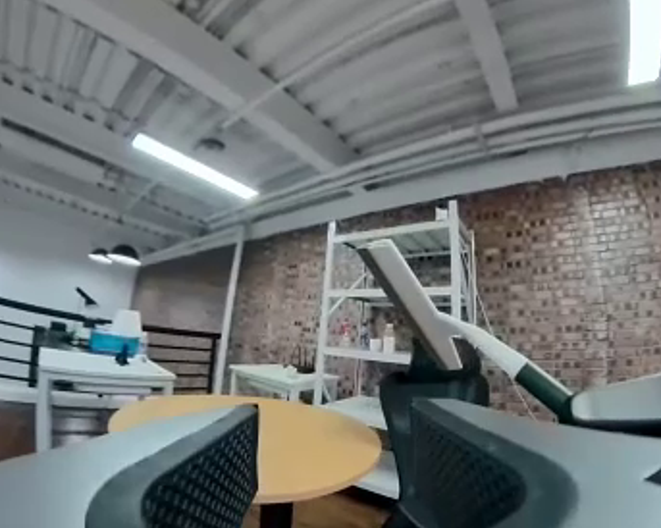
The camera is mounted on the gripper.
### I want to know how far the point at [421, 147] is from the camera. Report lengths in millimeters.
2135 mm

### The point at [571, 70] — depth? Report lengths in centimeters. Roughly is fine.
151 cm

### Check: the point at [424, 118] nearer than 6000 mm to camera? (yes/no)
yes

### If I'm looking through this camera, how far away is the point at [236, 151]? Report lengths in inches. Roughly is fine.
123 in

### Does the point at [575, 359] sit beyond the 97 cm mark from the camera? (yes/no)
yes

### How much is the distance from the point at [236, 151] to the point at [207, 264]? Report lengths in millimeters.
2511 mm

